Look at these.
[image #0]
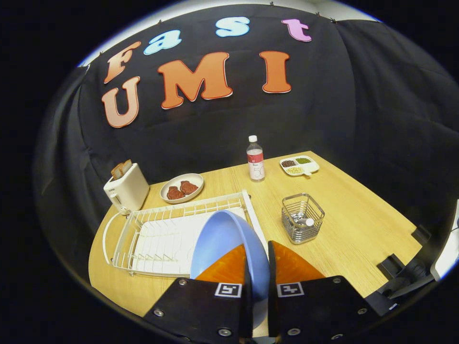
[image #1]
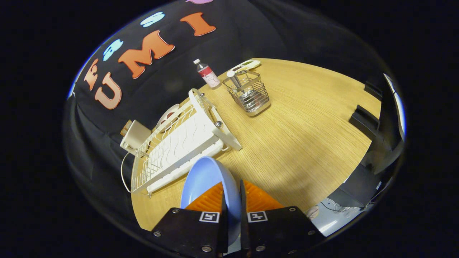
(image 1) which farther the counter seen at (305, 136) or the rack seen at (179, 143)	rack
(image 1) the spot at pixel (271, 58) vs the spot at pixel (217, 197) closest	spot at pixel (217, 197)
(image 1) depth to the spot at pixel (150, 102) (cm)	63.9
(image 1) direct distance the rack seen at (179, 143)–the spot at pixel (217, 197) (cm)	34.1
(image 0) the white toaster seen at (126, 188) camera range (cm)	48.6
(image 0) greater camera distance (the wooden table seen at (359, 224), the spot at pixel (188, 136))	spot at pixel (188, 136)
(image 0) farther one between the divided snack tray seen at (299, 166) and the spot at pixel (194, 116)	spot at pixel (194, 116)
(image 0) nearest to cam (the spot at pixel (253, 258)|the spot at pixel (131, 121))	spot at pixel (253, 258)
